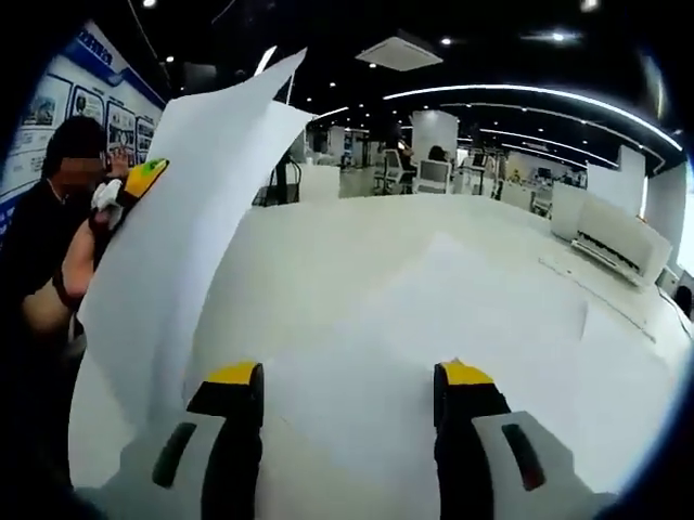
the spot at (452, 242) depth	31.8 cm
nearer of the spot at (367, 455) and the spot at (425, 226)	the spot at (367, 455)
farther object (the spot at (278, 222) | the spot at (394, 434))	the spot at (278, 222)
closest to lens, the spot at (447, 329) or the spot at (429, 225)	the spot at (447, 329)
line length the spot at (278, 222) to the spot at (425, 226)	25.2 cm
